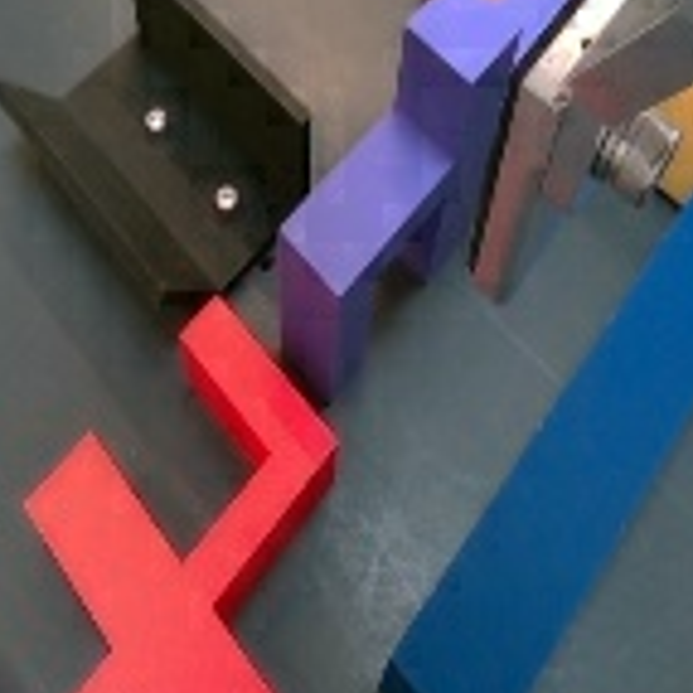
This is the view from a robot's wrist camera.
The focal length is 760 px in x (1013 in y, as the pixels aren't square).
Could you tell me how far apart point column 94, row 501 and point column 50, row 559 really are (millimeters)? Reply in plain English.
About 38 mm.
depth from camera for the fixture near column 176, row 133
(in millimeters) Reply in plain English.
Around 359 mm.
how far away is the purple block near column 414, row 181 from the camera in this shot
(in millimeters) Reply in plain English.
Maybe 280 mm.
